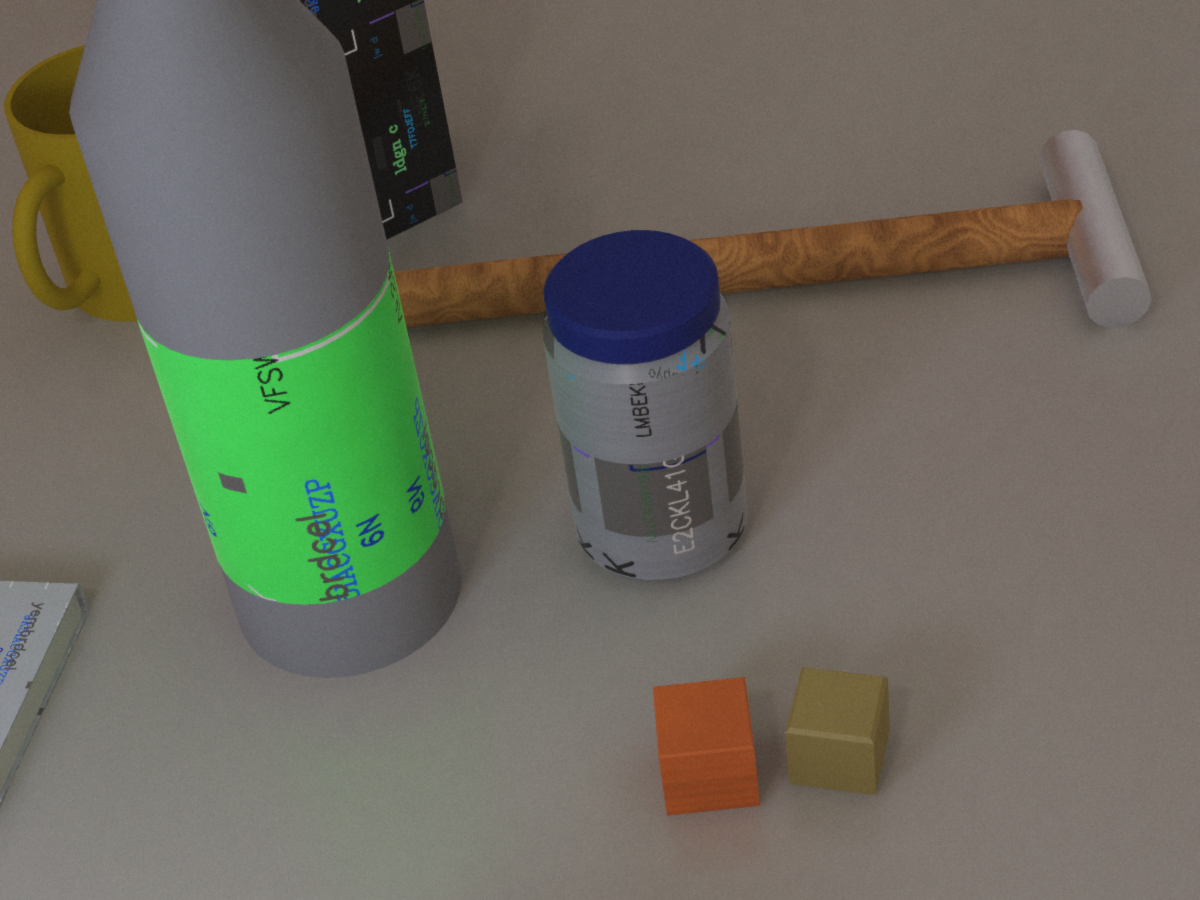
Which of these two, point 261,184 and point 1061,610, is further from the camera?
point 1061,610

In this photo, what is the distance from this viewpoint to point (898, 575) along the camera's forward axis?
0.79 meters

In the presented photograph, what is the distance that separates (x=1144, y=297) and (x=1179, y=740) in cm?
22.6

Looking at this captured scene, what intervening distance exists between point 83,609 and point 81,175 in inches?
7.99

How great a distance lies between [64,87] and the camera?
95.7 cm

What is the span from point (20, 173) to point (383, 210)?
217 millimetres

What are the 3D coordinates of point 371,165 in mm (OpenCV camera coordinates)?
(-105, -131, 957)

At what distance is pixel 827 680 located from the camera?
71.3 centimetres

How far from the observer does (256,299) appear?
0.66m

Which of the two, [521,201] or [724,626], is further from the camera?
[521,201]

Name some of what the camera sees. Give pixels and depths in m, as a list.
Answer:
- block (705,746): 0.695 m
- hammer (863,251): 0.905 m

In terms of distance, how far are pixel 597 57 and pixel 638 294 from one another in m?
0.39

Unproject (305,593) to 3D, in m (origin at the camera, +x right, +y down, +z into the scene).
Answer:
(-0.106, 0.052, 0.751)

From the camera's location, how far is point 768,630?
0.77 m

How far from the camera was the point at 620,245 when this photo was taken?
2.472ft

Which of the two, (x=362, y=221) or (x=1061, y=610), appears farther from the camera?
(x=1061, y=610)

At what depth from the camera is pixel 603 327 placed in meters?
0.72

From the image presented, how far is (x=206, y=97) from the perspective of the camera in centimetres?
62.2
